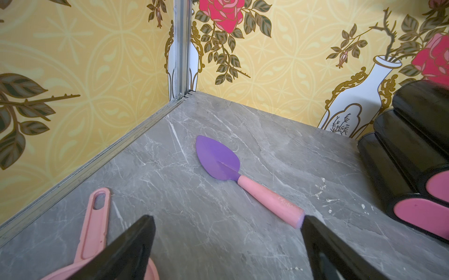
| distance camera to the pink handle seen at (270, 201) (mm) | 220 |
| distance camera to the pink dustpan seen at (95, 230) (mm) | 176 |
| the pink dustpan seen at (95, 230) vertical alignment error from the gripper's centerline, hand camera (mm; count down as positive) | +81 |
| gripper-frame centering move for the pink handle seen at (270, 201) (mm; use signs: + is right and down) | +64, +89 |
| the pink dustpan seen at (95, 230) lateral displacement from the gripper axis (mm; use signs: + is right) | -147 |
